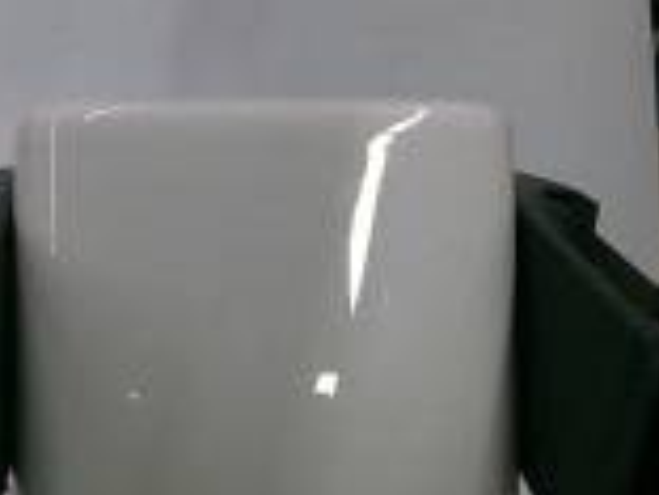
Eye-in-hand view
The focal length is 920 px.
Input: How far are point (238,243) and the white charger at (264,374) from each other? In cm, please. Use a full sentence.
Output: The estimated distance from the white charger at (264,374) to point (238,243) is 1.2 centimetres.
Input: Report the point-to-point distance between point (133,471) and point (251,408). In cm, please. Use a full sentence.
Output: The distance separating point (133,471) and point (251,408) is roughly 1.3 centimetres.
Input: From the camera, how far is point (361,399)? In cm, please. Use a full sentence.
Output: The scene depth at point (361,399) is 8.6 centimetres.
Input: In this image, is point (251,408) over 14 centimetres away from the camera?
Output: no
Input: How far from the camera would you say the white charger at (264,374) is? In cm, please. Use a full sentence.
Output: The estimated depth of the white charger at (264,374) from the camera is 8.5 centimetres.
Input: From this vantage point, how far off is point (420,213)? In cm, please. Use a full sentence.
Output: The z-distance from the camera to point (420,213) is 8.8 centimetres.
